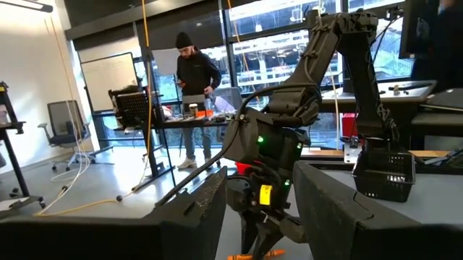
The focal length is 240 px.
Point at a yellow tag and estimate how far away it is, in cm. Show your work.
Pixel: (265, 188)
Edges: (264, 204), (266, 184)
Apparent span = √((266 - 264)² + (204 - 184)²) = 20 px
Real span ≈ 2.6 cm
Depth = focal length × real span / apparent span = 240 × 2.6 / 20 = 31.2 cm
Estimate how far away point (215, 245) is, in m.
0.080
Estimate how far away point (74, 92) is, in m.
3.930
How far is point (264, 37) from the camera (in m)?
3.208
